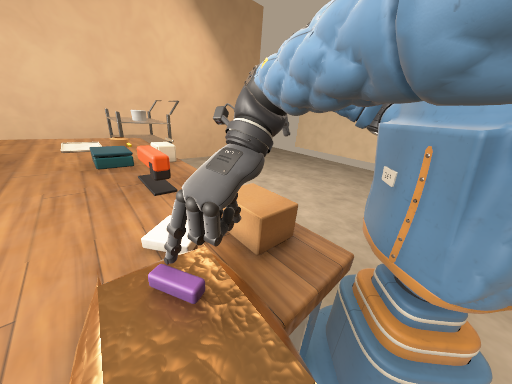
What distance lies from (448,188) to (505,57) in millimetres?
400

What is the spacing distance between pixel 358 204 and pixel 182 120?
3634 millimetres

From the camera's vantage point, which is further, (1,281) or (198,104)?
(198,104)

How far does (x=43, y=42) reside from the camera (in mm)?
2496

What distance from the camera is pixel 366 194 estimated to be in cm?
304.4

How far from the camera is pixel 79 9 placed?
2.603 m

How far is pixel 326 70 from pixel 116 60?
4.174 meters

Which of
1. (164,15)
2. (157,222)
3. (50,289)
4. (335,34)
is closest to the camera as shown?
(335,34)

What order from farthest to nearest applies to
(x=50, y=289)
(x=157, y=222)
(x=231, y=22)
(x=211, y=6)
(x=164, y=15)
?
(x=231, y=22) > (x=211, y=6) > (x=164, y=15) > (x=157, y=222) > (x=50, y=289)

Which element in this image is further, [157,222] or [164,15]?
[164,15]

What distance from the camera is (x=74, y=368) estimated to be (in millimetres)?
175

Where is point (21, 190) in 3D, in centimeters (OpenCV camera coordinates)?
(-70.9, -0.5, 57.7)

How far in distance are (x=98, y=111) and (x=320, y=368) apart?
13.541 ft

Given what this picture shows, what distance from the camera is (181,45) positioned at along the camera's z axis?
3.523m

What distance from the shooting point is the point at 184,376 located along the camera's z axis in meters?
0.163

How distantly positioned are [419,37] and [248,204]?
1.170 feet

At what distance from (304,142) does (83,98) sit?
6.048 metres

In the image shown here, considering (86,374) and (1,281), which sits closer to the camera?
(86,374)

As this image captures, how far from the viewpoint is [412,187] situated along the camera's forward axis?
0.431 metres

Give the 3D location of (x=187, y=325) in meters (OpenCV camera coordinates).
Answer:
(-0.072, 0.141, 0.201)

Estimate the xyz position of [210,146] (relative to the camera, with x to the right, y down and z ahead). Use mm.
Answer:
(-1095, -1095, 4596)

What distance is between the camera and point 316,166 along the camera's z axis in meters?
4.562

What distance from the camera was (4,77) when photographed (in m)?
2.388
